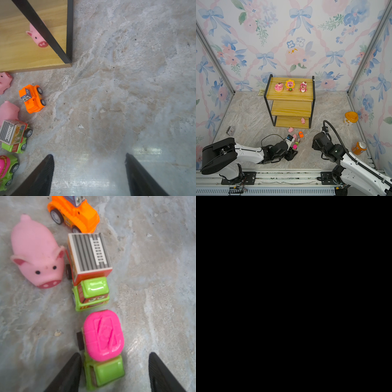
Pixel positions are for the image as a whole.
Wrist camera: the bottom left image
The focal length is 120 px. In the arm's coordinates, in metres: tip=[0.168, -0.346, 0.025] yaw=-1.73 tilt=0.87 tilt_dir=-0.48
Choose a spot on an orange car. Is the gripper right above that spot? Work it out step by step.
Orange car: pixel (72, 207)
Where the gripper would land: (113, 359)
Error right in the image ≈ -0.043 m
Error up in the image ≈ 0.117 m
Image right, in the arm's axes = (cos(yaw), sin(yaw)) = (cos(-1.73), sin(-1.73)) = (-0.159, -0.987)
Image up, in the arm's axes = (-sin(yaw), cos(yaw)) = (0.987, -0.159)
Move = error right * image right + error up * image up = -0.043 * (-0.159, -0.987) + 0.117 * (0.987, -0.159) = (0.122, 0.024) m
New position = tip + move = (0.168, -0.346) + (0.122, 0.024) = (0.290, -0.322) m
Distance to move = sqrt(0.122^2 + 0.024^2) = 0.124 m
Lined up (within 0.02 m)? 0.124 >= 0.02, so no
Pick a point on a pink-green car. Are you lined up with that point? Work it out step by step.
Pink-green car: pixel (103, 337)
Where the gripper would land: (113, 359)
Error right in the image ≈ -0.015 m
Error up in the image ≈ 0.015 m
Image right, in the arm's axes = (cos(yaw), sin(yaw)) = (cos(-1.73), sin(-1.73)) = (-0.159, -0.987)
Image up, in the arm's axes = (-sin(yaw), cos(yaw)) = (0.987, -0.159)
Move = error right * image right + error up * image up = -0.015 * (-0.159, -0.987) + 0.015 * (0.987, -0.159) = (0.017, 0.012) m
New position = tip + move = (0.168, -0.346) + (0.017, 0.012) = (0.185, -0.334) m
Distance to move = sqrt(0.017^2 + 0.012^2) = 0.021 m
Lined up (within 0.02 m)? 0.021 >= 0.02, so no
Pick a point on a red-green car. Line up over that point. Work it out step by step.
Red-green car: pixel (89, 266)
Where the gripper would land: (113, 359)
Error right in the image ≈ -0.027 m
Error up in the image ≈ 0.059 m
Image right, in the arm's axes = (cos(yaw), sin(yaw)) = (cos(-1.73), sin(-1.73)) = (-0.159, -0.987)
Image up, in the arm's axes = (-sin(yaw), cos(yaw)) = (0.987, -0.159)
Move = error right * image right + error up * image up = -0.027 * (-0.159, -0.987) + 0.059 * (0.987, -0.159) = (0.063, 0.017) m
New position = tip + move = (0.168, -0.346) + (0.063, 0.017) = (0.231, -0.329) m
Distance to move = sqrt(0.063^2 + 0.017^2) = 0.065 m
Lined up to begin with (within 0.02 m)? 0.065 >= 0.02, so no
